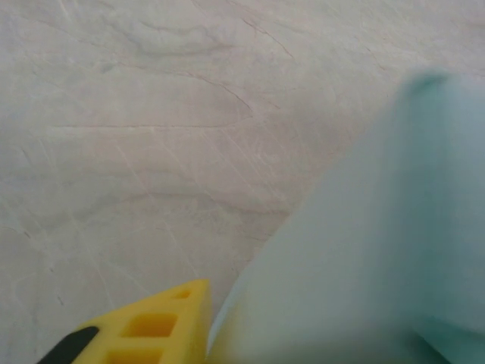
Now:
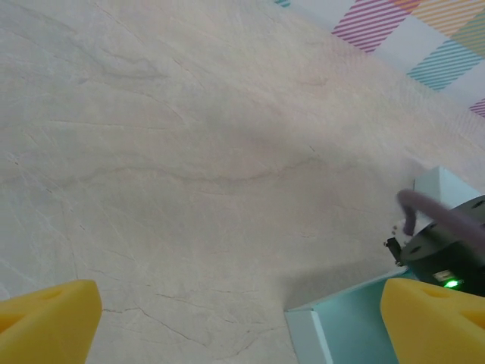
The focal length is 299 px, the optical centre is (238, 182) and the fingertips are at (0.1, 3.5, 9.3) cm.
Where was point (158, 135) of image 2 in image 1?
[207, 137]
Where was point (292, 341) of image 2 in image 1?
out of view
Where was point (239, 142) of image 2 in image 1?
[355, 139]
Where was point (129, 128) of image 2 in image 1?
[164, 129]
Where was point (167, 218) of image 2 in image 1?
[206, 288]
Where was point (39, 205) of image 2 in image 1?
[8, 259]
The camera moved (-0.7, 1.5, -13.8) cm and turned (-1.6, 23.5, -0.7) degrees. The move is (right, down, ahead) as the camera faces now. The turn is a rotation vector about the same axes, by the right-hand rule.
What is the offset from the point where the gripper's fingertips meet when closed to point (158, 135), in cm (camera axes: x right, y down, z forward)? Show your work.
Match in image 1: (207, 137)
Lens distortion: small
Corrected for the turn = (207, 137) rotated by (1.6, -23.5, 0.7) degrees = (70, 120)
Shift in x = 70 - 158 = -88 px
Pixels from centre = 70 - 238 = -168 px
Depth = (focal length · move right - pixels from centre · move ahead) / shift = (299 · (-0.7) - (-168) · (-13.8)) / (-88) = (-209.3 - 2318.4) / (-88) = -2527.7 / (-88) = 28.7 cm
Right of the camera = (x - centre x) · depth / focal length = (158 - 238) · 28.7 / 299 = -7.7 cm
Down from the camera = (y - centre y) · depth / focal length = (135 - 182) · 28.7 / 299 = -4.5 cm
From the fingertips = (right, down, depth) - fingertips = (-7.7, -4.5, 28.7) - (0.1, 3.5, 9.3) = (-7.8, -8.0, 19.4) cm
If I closed now, would that point be between the fingertips? no
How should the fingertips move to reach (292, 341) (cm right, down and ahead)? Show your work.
Match in image 1: out of view, so can't triangulate
Estimated depth ≈ 26.1 cm
Right of the camera = (x - centre x) · depth / focal length = (292 - 238) · 26.1 / 299 = 4.7 cm
Down from the camera = (y - centre y) · depth / focal length = (341 - 182) · 26.1 / 299 = 13.9 cm
From the fingertips = (right, down, depth) - fingertips = (4.7, 13.9, 26.1) - (0.1, 3.5, 9.3) = (4.6, 10.4, 16.8) cm
If I closed now, would that point be between the fingertips? no
